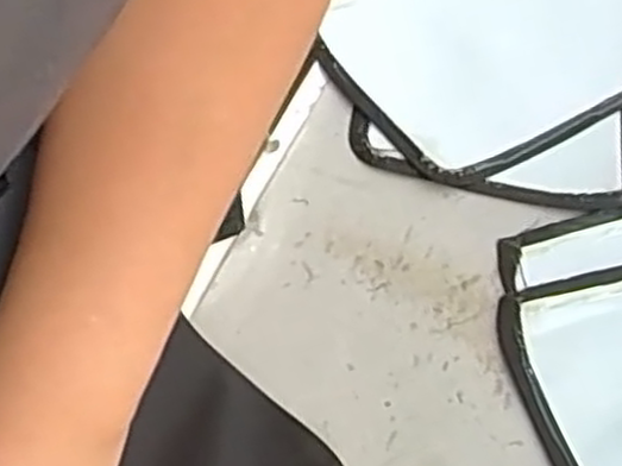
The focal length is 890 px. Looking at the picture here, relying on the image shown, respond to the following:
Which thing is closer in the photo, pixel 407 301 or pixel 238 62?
pixel 238 62

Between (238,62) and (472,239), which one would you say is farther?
(472,239)

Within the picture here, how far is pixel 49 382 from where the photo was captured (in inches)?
10.50

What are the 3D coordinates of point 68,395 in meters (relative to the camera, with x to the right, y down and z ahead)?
(-0.074, 0.049, 0.267)

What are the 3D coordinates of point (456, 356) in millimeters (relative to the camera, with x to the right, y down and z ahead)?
(66, 56, 402)

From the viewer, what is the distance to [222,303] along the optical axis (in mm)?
398

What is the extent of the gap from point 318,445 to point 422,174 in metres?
0.162

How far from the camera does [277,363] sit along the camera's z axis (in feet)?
1.269

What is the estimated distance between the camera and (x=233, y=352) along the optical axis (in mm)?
379

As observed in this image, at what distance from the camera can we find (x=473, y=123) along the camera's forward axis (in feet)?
1.601

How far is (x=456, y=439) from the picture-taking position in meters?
0.377

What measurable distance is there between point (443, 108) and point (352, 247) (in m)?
0.107

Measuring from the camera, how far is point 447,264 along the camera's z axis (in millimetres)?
433

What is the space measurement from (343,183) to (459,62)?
111mm

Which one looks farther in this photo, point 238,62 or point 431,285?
point 431,285

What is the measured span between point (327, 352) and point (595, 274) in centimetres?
13.8

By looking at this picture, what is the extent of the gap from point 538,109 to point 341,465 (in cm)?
23.6

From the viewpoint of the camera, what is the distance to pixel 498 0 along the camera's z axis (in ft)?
1.806

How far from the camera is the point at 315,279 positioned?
0.421 metres

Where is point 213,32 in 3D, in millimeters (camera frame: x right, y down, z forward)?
(-28, -57, 261)
